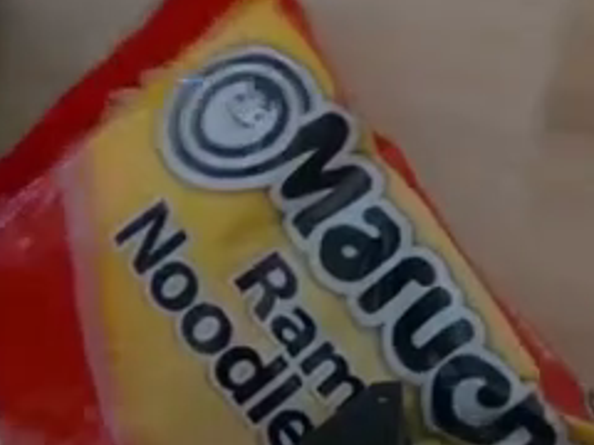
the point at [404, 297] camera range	11.1 cm
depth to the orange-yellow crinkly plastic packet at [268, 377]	11.4 cm
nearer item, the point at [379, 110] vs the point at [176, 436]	the point at [176, 436]
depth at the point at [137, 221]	12.5 cm
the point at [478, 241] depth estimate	12.9 cm
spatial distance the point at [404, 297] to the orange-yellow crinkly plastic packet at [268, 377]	2.2 cm
